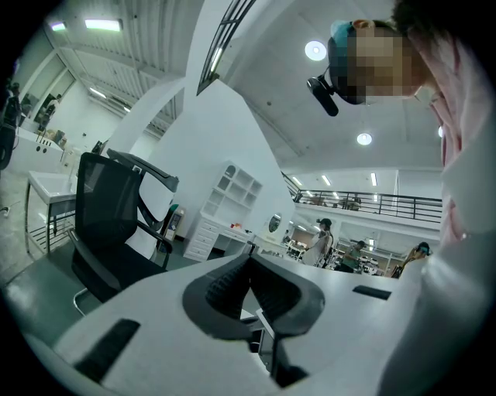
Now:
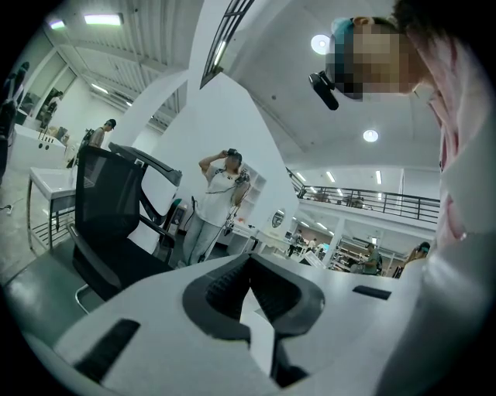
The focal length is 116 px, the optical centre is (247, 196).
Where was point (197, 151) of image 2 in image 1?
[194, 157]
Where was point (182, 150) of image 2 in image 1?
[179, 156]
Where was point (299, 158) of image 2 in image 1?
[294, 162]
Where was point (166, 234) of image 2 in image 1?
[163, 239]
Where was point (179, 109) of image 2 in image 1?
[176, 115]
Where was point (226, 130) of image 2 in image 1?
[222, 136]
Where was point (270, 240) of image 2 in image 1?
[267, 245]
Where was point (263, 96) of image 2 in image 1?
[259, 102]
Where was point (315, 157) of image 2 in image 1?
[310, 161]
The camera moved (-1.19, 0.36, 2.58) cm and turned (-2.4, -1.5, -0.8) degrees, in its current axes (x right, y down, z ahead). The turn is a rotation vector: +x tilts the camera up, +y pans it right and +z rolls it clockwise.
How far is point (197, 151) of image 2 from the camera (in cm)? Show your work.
Match in image 1: (194, 157)
Lens distortion: small
With the camera's turn undone = (194, 157) rotated by (2.4, 1.5, 0.8) degrees = (197, 151)
Shift in x = 197 − 197 = 0 px, too small to triangulate
Depth ≈ 202.1 cm
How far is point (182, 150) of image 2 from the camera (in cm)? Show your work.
Match in image 1: (179, 156)
Lens distortion: too large to triangulate
Depth ≈ 190.3 cm
